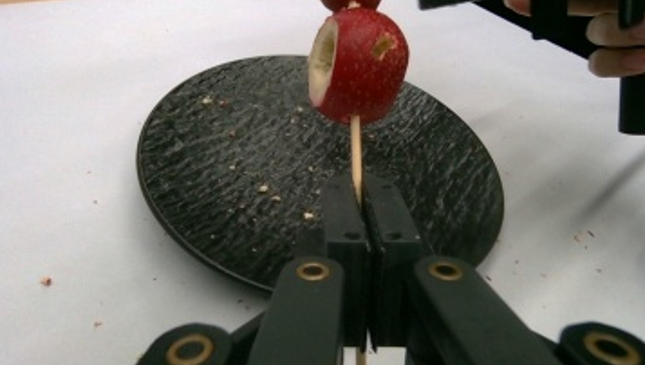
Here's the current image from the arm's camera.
Operator: How much distance separates the camera from the black textured plate at column 241, row 177? Tell me briefly.
Robot: It's 8.4in away.
Operator: Checking: how far is point column 541, row 230 from my camera right now? Tell me briefly.
Robot: That's 9.6in.
Operator: I need the actual distance from point column 597, row 138 to the black textured plate at column 241, row 177, not the on-screen one. Tell me briefly.
Robot: Looks like 12.1in.
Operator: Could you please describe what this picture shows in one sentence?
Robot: A black gripper holds a wooden stick with red, partly hollowed pieces of produce on it, above a dark textured plate on a white surface scattered with crumbs.
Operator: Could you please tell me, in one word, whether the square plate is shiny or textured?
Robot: Round
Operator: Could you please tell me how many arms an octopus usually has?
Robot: Eight arms
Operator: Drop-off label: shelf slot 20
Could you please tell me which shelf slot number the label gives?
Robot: Slot 20
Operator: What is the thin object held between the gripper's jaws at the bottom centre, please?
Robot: A wooden skewer
Operator: Please tell me the depth of point column 250, row 196 as seen from the camera. Tell me briefly.
Robot: 8.1in, roughly.
